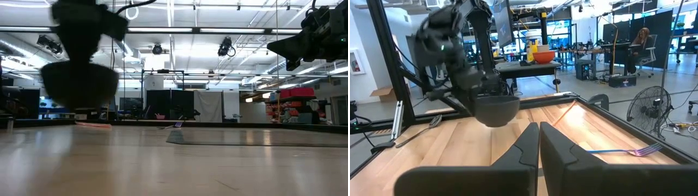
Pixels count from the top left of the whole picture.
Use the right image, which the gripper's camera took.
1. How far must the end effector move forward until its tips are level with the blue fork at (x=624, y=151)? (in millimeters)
About 250 mm
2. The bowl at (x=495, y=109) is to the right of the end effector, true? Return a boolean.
False
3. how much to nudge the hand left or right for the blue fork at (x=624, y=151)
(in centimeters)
Right: 23.2 cm
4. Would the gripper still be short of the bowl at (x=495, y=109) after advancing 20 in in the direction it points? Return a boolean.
False
